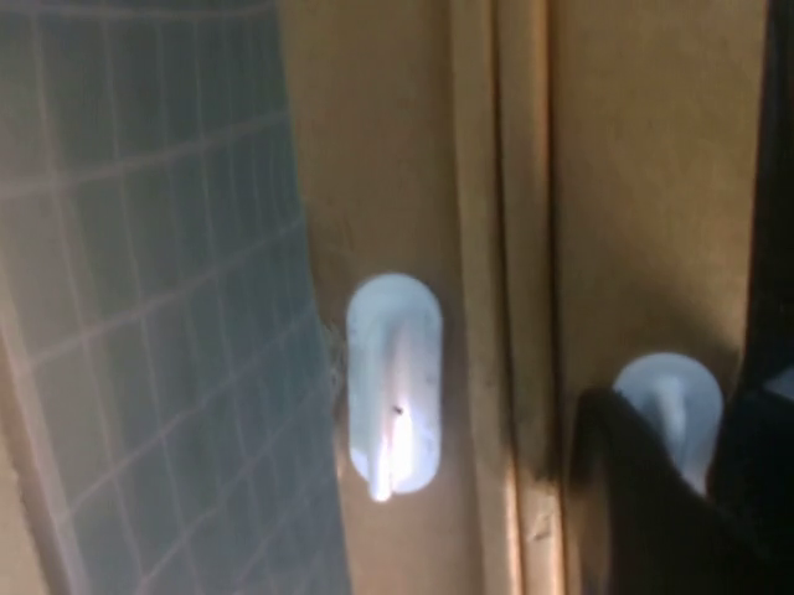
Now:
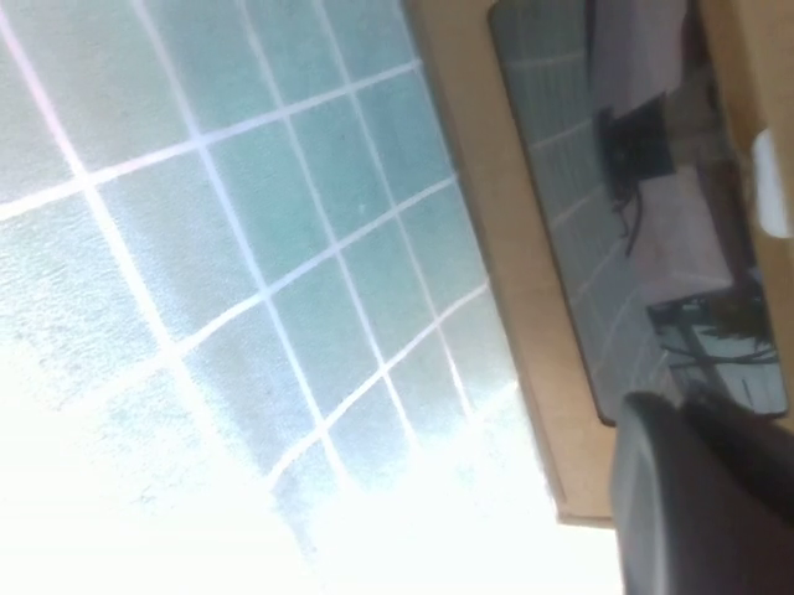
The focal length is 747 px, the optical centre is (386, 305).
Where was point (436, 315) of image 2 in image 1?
out of view
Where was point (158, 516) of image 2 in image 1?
out of view
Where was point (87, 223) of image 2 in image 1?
out of view
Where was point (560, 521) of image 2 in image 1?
out of view
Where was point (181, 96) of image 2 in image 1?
out of view
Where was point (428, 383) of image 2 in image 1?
out of view
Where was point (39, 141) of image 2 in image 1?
out of view
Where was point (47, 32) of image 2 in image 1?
out of view
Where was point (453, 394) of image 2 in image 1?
out of view
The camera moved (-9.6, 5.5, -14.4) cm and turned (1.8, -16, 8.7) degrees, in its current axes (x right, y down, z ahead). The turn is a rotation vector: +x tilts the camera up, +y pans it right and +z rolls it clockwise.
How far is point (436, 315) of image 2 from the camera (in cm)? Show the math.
Match in image 1: out of view, so can't triangulate
Depth by eye ≈ 30.5 cm
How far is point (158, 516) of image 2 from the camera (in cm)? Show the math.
Match in image 1: out of view, so can't triangulate
Depth by eye ≈ 19.4 cm
